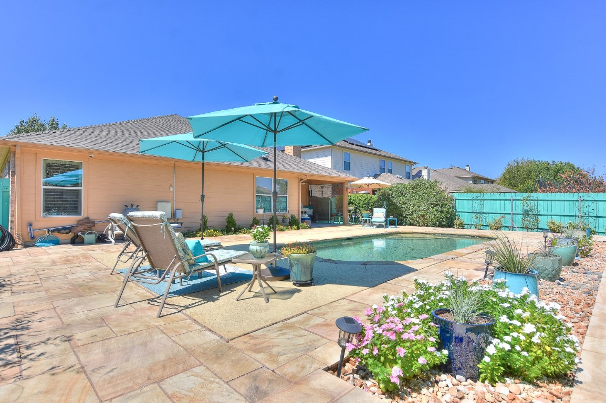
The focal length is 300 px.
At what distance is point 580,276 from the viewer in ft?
17.3

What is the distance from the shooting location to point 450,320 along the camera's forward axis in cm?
225

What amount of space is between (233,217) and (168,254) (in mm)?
8999

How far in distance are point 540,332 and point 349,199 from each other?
55.9 ft

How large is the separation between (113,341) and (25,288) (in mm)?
2771

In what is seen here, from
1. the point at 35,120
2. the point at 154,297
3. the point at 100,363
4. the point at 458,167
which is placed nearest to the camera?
the point at 100,363

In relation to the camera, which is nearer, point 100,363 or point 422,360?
point 422,360

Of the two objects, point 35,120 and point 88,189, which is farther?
point 35,120

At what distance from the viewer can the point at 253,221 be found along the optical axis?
13117 millimetres

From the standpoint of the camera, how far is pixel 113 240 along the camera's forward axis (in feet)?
27.4

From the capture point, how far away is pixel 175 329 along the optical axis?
2.97 meters

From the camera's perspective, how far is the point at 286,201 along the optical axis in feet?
48.6

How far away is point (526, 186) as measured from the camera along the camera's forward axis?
126ft

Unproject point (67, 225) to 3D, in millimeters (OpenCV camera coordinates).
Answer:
(-7057, 732, 8992)

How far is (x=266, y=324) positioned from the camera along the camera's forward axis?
3141 millimetres

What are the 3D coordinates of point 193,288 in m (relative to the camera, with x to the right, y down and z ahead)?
(-1.63, 1.30, 4.46)

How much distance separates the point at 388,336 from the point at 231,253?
3.53 meters

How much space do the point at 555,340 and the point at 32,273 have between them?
7101 millimetres

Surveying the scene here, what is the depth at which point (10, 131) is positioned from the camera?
115ft

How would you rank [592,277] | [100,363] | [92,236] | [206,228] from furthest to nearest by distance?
[206,228] → [92,236] → [592,277] → [100,363]

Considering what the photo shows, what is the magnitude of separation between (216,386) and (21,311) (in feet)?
9.70

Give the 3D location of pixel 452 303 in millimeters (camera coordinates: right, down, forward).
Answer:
(1204, 820, 2410)

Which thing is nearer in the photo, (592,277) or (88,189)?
(592,277)
